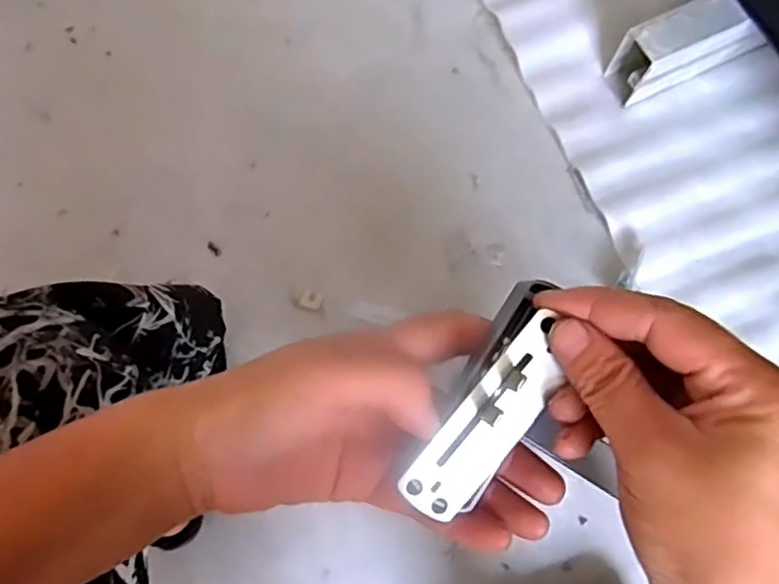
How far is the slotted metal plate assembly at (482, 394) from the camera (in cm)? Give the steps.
Edges: (555, 284), (419, 512)
True span ≈ 10.7 cm
Apparent span = √((555 − 419)² + (512 − 284)²) = 265 px
Focal length ≈ 670 px
Depth = focal length × true span ÷ apparent span = 670 × 10.7 ÷ 265 = 27.1 cm
